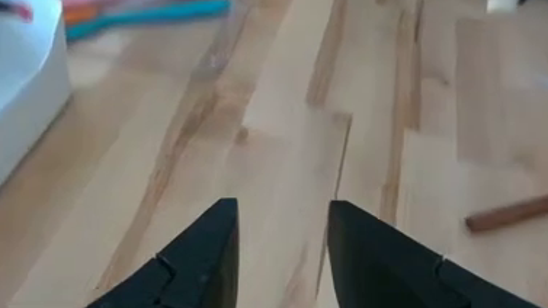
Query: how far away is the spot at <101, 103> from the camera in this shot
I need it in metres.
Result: Somewhere near 0.384 metres.
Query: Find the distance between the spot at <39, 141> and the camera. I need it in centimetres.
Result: 35.1 centimetres or so.
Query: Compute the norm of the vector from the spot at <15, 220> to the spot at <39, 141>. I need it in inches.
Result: About 2.7 inches.
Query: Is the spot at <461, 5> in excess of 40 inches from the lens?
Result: no
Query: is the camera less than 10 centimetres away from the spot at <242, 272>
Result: no
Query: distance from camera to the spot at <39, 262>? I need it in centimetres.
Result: The depth is 29.1 centimetres.
